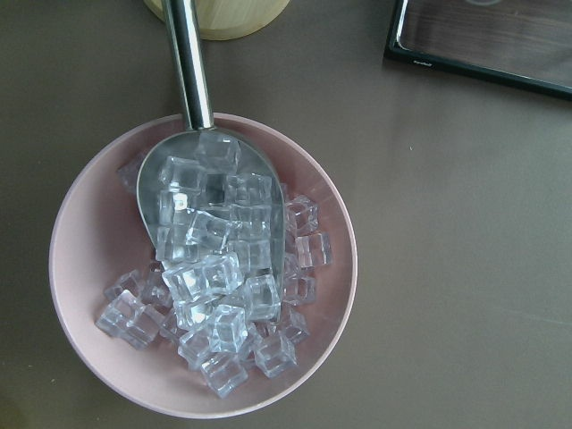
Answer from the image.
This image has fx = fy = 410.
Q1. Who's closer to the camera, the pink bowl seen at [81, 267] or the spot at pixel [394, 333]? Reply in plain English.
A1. Depth-wise, of the pink bowl seen at [81, 267] and the spot at pixel [394, 333], the nearer is the pink bowl seen at [81, 267].

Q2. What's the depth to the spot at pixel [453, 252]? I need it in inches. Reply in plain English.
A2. The spot at pixel [453, 252] lies at roughly 14.6 inches from the camera.

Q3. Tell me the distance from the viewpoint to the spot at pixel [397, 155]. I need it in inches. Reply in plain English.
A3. The camera sees the spot at pixel [397, 155] at a depth of 14.5 inches.

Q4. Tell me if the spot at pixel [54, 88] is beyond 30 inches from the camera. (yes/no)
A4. No

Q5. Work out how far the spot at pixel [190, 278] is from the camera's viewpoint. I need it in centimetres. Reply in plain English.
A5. From where the picture was taken, the spot at pixel [190, 278] is about 27.7 centimetres away.

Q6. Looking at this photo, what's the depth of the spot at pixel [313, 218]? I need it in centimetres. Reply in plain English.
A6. The spot at pixel [313, 218] sits 31.8 centimetres from the camera.

